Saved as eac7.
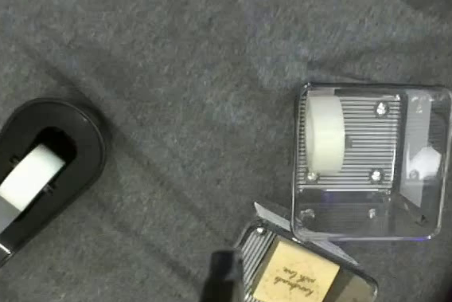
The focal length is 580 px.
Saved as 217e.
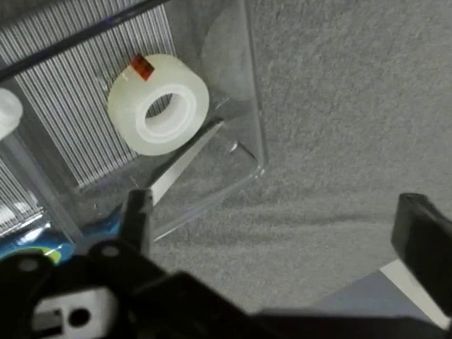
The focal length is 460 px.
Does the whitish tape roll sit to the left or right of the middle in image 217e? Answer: Left.
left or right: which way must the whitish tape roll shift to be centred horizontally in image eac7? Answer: Left.
